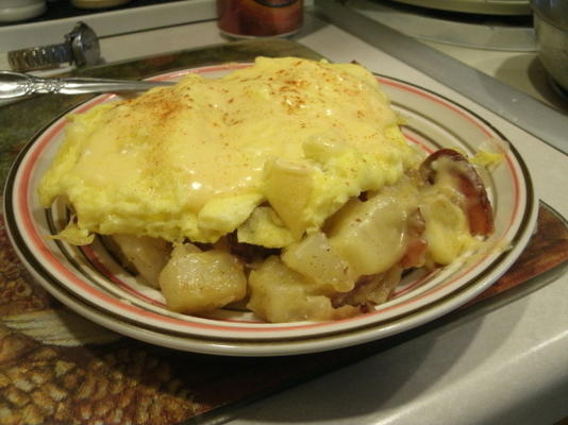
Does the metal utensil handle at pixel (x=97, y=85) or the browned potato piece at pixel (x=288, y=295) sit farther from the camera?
the metal utensil handle
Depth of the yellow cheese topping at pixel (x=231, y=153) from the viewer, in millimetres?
388 mm
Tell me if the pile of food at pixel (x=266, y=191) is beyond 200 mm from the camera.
yes
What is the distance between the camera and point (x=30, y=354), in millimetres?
376 mm
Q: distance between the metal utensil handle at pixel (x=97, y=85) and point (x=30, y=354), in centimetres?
21.9 cm
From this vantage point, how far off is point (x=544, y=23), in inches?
23.4 in
